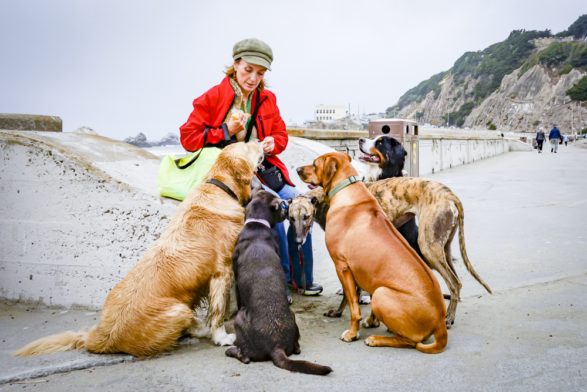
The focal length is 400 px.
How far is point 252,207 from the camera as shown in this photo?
9.68ft

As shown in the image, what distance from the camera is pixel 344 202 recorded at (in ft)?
10.3

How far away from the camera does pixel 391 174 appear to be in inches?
169

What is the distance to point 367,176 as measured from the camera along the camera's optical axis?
452cm

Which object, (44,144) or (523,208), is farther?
(523,208)

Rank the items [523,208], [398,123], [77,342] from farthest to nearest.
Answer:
[523,208] → [398,123] → [77,342]

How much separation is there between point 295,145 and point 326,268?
1786 millimetres

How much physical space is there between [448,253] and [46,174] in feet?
12.3

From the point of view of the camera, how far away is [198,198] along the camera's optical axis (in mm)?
3031

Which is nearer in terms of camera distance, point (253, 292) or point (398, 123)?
point (253, 292)

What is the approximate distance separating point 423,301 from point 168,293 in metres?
1.70

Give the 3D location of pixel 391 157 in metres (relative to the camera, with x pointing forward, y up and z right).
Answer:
(4.29, 0.42, 1.05)

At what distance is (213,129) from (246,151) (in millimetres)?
481

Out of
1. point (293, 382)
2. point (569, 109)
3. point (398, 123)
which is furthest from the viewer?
point (569, 109)

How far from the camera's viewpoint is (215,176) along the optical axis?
3152 mm

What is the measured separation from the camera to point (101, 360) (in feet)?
8.88

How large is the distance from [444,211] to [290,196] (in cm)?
139

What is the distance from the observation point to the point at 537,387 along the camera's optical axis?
2266 mm

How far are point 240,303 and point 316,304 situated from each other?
47.6 inches

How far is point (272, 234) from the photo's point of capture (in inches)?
115

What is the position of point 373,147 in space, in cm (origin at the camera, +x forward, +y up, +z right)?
(433, 52, 87)

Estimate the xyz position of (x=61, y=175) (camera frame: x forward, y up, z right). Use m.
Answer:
(3.69, 0.19, -2.14)

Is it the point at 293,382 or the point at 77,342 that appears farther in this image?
the point at 77,342
